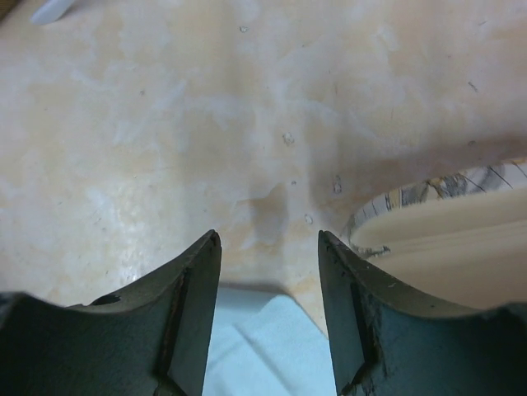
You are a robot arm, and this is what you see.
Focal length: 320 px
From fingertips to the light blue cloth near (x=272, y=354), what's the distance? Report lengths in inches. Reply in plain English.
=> Straight-line range from the fingertips to the light blue cloth near (x=272, y=354): 3.6 inches.
